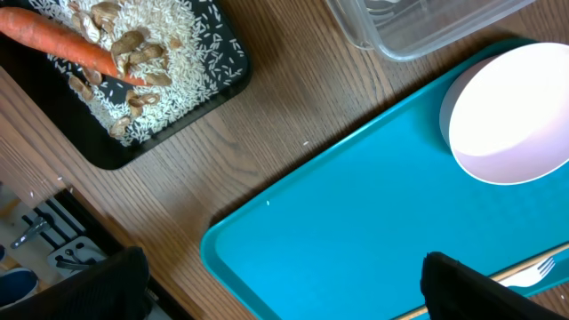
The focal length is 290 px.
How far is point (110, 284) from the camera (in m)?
0.08
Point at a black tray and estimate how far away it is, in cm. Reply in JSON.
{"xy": [24, 62], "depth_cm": 27.3}
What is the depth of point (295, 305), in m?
0.39
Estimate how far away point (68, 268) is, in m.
0.34
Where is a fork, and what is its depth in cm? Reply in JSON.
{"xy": [530, 276], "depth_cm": 34.9}
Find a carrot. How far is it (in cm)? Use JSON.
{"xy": [30, 29], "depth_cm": 24.5}
